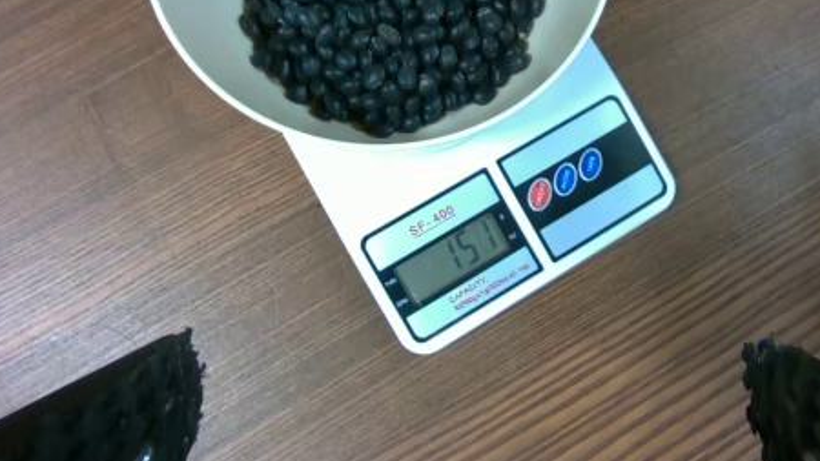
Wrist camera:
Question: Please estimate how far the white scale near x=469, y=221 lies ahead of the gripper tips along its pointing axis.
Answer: Approximately 16.5 centimeters.

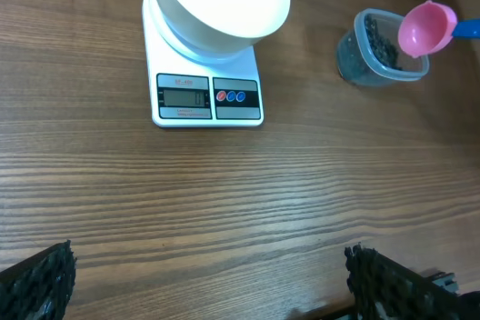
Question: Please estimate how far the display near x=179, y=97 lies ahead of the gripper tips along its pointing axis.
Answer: Approximately 27.9 centimeters.

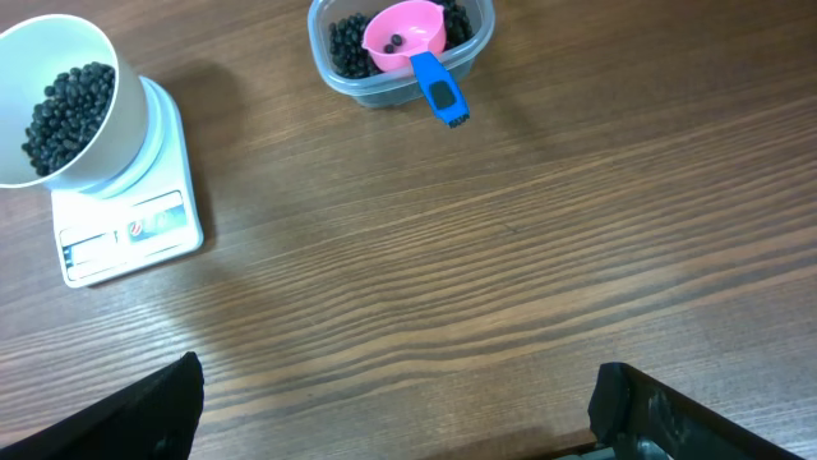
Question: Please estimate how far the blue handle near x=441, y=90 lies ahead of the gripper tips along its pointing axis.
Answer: Approximately 26.3 centimeters.

